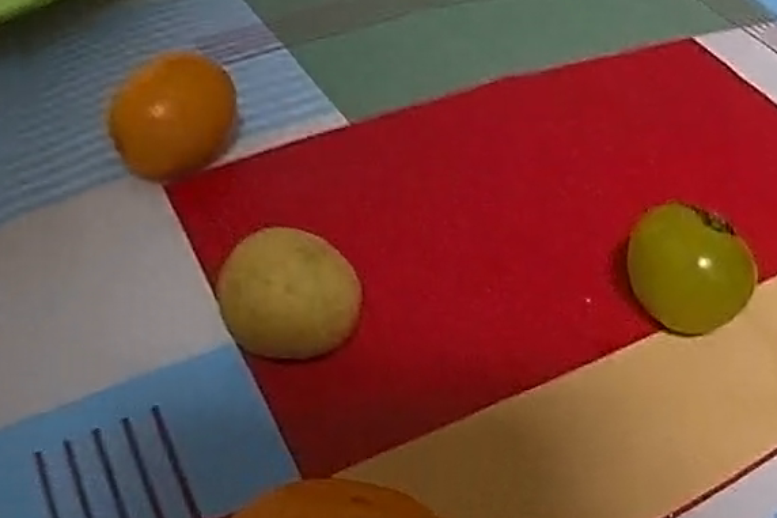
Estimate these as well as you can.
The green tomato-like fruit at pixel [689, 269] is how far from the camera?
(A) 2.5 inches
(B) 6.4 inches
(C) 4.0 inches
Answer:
(B) 6.4 inches
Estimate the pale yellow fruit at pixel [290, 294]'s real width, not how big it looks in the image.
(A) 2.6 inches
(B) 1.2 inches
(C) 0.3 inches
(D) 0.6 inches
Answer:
(B) 1.2 inches
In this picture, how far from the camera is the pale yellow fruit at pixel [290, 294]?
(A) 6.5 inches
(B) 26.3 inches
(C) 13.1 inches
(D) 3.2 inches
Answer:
(A) 6.5 inches
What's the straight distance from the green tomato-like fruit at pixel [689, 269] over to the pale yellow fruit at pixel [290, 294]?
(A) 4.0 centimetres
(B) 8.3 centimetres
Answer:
(B) 8.3 centimetres
